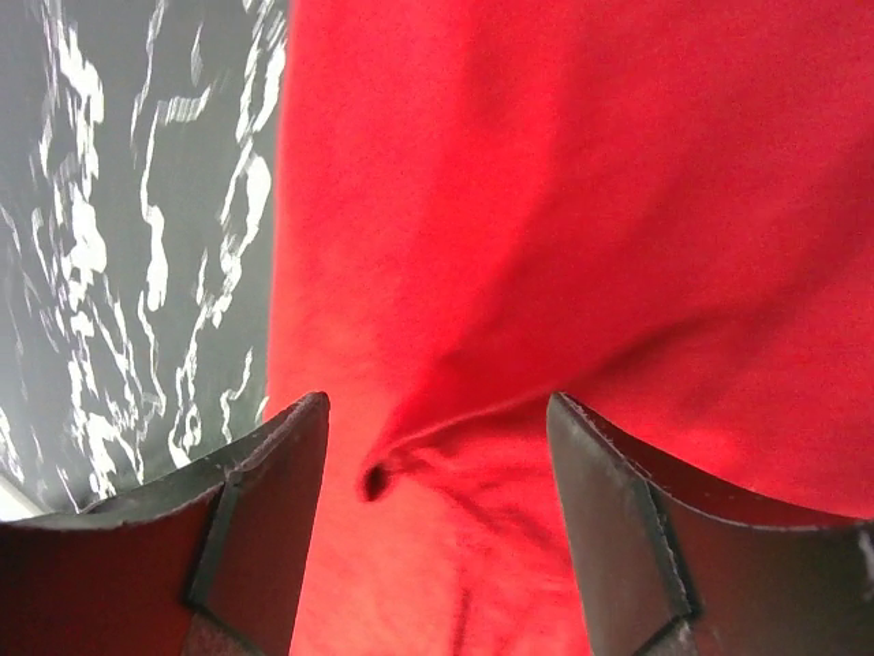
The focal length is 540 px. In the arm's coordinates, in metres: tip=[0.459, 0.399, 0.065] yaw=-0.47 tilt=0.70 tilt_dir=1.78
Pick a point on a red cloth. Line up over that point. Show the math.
Red cloth: at (605, 204)
Spot straight below the gripper: (493, 354)
Gap right in the picture ≈ 0.033 m
Gap up in the picture ≈ 0.052 m
Picture right, in the arm's axes = (cos(yaw), sin(yaw)) = (cos(-0.47), sin(-0.47)) = (0.892, -0.453)
Picture up, in the arm's axes = (-sin(yaw), cos(yaw)) = (0.453, 0.892)
Move = gap right × picture right + gap up × picture up = 0.033 × (0.892, -0.453) + 0.052 × (0.453, 0.892) = (0.053, 0.031) m
Target = tip + move = (0.459, 0.399) + (0.053, 0.031) = (0.512, 0.430) m
Length of the move = √(0.053² + 0.031²) = 0.061 m
Lined up to begin with (within 0.02 m)? 0.061 ≥ 0.02, so no
